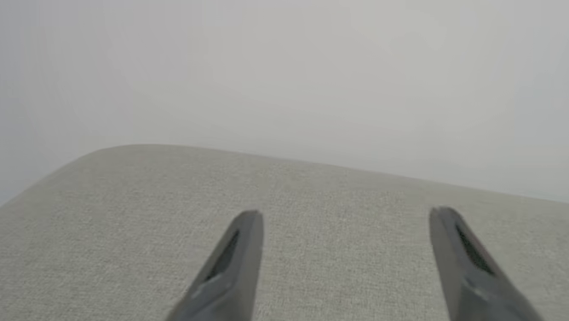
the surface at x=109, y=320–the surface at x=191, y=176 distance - 196 millimeters
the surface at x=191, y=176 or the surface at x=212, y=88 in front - the surface at x=191, y=176
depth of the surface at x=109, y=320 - 283 millimeters
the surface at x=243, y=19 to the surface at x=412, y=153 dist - 302 millimeters
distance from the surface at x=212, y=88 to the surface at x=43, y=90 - 256 millimeters
